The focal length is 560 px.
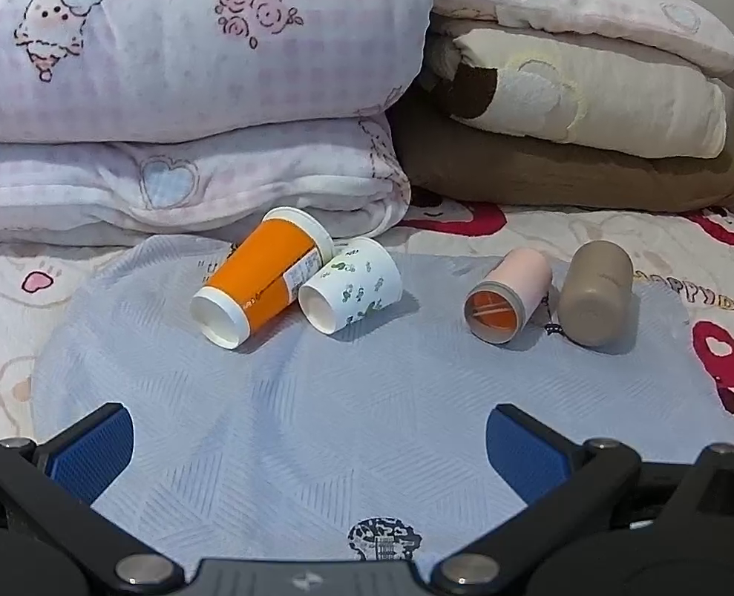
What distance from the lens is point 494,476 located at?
1.362ft

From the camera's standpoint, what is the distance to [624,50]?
0.690 m

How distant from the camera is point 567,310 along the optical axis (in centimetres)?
53.3

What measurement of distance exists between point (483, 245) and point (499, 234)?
0.043m

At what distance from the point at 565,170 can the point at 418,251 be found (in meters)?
0.274

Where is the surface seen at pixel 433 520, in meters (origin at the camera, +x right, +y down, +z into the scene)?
(0.051, 0.161, 0.379)

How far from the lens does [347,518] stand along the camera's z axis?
1.218 feet

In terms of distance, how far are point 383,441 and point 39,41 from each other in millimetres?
504

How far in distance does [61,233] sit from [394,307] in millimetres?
392

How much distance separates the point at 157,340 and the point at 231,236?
0.596ft

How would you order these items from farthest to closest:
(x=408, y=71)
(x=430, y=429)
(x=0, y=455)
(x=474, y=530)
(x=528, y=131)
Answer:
(x=528, y=131), (x=408, y=71), (x=430, y=429), (x=474, y=530), (x=0, y=455)

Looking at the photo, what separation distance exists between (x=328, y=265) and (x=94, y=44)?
325 mm

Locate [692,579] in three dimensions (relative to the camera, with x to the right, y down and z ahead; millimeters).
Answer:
(42, 35, 54)

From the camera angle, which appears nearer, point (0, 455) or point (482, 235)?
point (0, 455)

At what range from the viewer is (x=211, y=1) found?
1.538ft

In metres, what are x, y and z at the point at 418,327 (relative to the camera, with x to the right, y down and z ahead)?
(0.051, 0.029, 0.544)

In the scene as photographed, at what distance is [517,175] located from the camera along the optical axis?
2.462 ft

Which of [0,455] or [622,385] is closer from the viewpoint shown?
[0,455]

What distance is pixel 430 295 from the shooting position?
586mm

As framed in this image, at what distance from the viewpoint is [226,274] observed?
480 millimetres

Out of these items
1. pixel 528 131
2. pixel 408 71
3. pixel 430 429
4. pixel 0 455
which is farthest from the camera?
pixel 528 131

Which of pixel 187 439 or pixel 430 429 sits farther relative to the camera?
pixel 430 429

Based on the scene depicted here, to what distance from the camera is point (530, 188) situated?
2.512 feet
